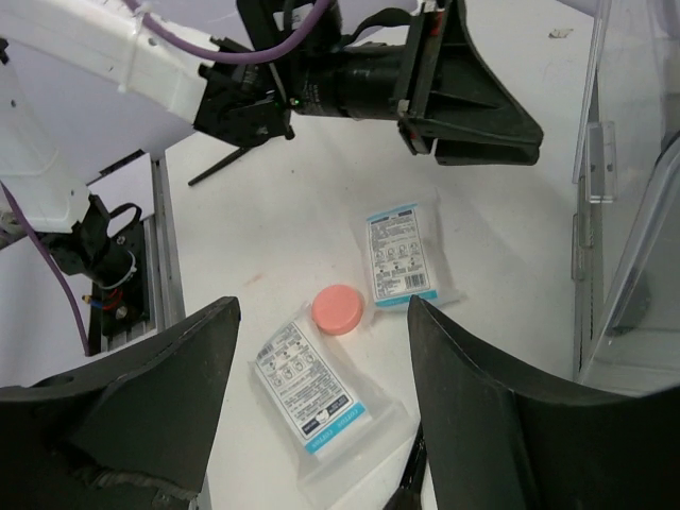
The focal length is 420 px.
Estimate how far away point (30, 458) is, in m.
0.054
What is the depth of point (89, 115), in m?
0.741
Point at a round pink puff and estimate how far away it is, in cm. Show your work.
Location: (338, 305)
Opposite edges: (320, 292), (355, 327)
Span in the image = √((355 − 320)² + (327 − 292)²) = 49 px
True span ≈ 5.6 cm
Depth = focal length × true span / span in the image = 420 × 5.6 / 49 = 48.0 cm
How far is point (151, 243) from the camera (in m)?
0.651
